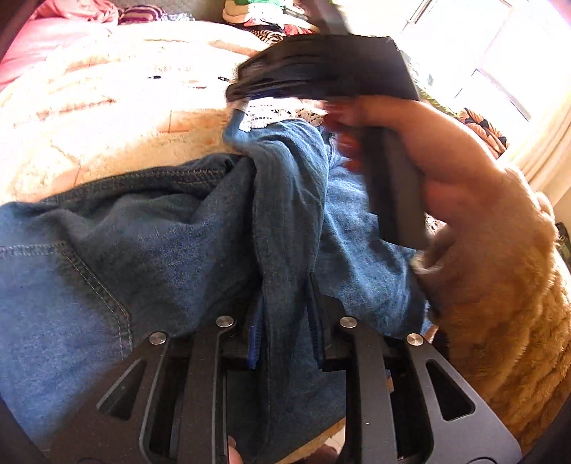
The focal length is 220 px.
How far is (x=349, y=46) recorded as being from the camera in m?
0.079

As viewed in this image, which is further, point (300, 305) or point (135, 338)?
point (300, 305)

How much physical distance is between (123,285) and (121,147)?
0.133m

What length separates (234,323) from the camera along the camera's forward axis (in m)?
0.073

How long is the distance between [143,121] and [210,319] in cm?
19.1

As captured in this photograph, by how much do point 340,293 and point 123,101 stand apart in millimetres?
288

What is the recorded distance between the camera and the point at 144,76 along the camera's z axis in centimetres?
21.7

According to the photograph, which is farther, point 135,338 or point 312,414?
point 312,414

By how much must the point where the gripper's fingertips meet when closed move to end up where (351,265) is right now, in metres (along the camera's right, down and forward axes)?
(0.049, -0.008, 0.022)

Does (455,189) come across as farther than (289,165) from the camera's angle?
No

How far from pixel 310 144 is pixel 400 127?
9.4cm

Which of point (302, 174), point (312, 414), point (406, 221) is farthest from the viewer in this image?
point (302, 174)

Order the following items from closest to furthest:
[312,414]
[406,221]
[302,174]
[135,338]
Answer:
[135,338] → [312,414] → [406,221] → [302,174]

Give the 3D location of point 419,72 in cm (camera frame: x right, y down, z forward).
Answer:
(122.8, -141.2, 132.4)

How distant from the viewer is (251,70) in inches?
4.42

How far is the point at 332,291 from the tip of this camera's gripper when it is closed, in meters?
0.033

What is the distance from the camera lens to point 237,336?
71 mm

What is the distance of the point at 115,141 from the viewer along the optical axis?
0.137 metres

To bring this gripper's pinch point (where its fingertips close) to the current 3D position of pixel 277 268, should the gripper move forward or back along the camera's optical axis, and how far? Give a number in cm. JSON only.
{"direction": "back", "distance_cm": 2.4}

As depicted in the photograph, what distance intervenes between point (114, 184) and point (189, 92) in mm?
197

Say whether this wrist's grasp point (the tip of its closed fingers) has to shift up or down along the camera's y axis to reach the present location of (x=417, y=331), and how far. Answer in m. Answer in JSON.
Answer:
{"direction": "down", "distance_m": 0.057}

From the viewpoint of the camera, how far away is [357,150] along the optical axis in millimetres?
130

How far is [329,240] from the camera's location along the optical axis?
15.3cm

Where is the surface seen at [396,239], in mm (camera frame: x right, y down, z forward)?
(73, 8, 130)

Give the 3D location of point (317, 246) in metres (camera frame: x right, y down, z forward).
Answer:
(0.020, 0.011, 0.132)

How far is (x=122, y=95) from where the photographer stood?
0.558 feet

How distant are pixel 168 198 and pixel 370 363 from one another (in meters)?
0.107
